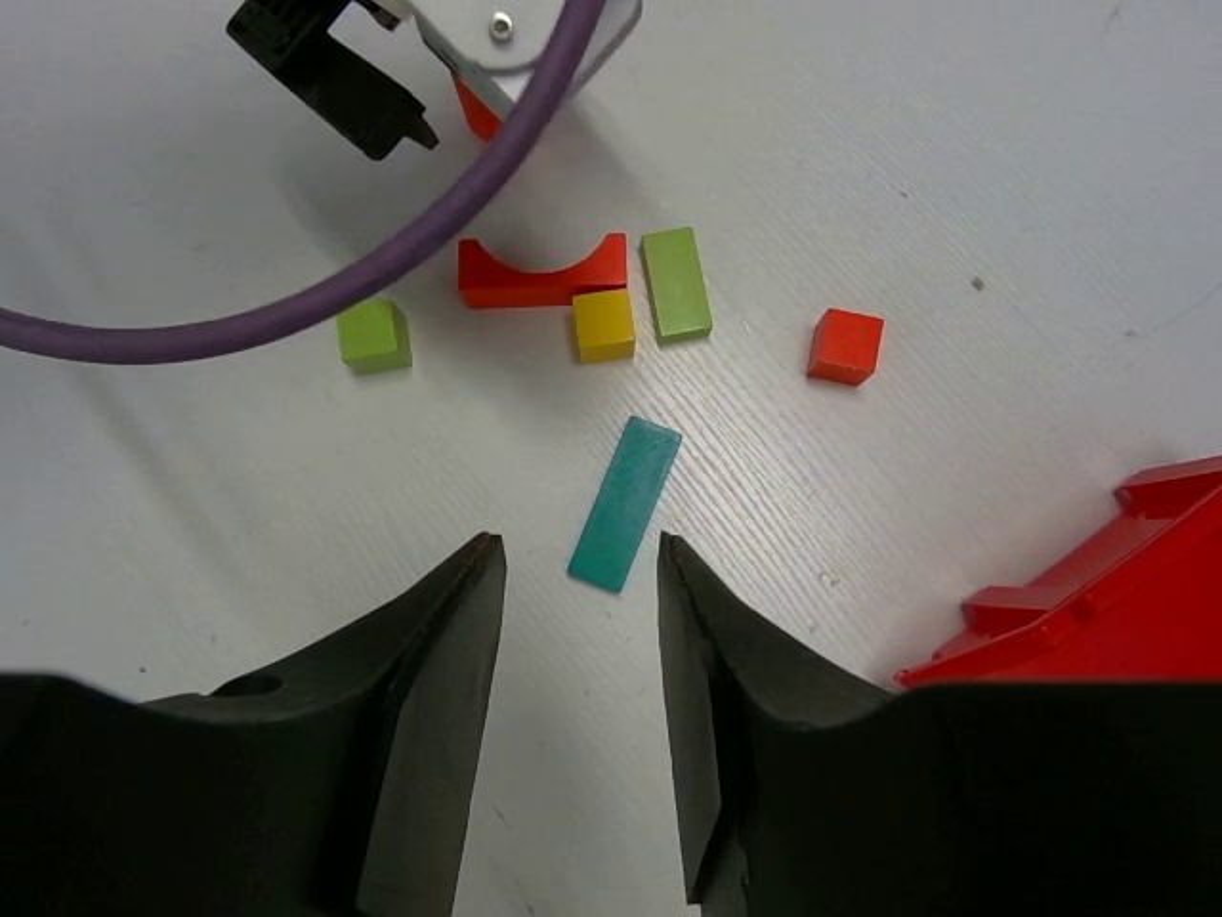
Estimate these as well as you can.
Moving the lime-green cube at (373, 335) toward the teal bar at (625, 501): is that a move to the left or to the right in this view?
right
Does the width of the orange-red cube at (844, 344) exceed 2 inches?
no
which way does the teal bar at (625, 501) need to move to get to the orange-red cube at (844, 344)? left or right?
right
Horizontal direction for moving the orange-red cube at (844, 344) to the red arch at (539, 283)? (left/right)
left
